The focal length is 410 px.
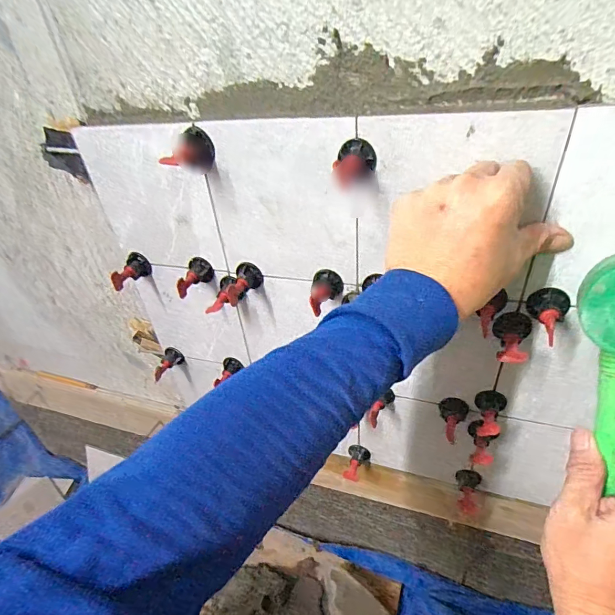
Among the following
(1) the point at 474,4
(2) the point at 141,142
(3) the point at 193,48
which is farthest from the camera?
(2) the point at 141,142

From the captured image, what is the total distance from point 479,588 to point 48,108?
0.97m

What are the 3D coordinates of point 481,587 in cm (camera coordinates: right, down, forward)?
(32.0, 51.7, 68.5)

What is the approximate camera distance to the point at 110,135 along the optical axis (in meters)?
0.43

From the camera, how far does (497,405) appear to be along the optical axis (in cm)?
43.8

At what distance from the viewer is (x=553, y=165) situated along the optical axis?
31.5cm

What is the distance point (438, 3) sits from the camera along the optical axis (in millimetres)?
308

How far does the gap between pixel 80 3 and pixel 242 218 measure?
0.22m

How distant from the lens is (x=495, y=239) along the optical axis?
0.913 ft

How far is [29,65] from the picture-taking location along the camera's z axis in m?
0.45

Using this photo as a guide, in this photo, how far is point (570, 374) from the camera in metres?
0.40

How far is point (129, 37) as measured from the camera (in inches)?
15.50

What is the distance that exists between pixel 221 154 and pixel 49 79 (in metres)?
0.21

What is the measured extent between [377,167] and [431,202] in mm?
83

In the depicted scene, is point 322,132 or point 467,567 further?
point 467,567

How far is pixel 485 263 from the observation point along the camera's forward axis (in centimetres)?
27.9

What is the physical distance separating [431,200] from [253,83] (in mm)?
194

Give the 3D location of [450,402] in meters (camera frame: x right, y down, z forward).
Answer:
(0.166, 0.114, 0.465)

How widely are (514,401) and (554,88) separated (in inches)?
11.18

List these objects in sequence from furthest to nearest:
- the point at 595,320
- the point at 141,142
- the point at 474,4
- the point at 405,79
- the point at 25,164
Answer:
the point at 25,164, the point at 141,142, the point at 405,79, the point at 474,4, the point at 595,320

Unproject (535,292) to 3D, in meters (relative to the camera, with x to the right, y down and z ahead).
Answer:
(0.198, -0.010, 0.364)

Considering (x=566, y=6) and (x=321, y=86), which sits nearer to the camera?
(x=566, y=6)

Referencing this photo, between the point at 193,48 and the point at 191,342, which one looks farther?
the point at 191,342
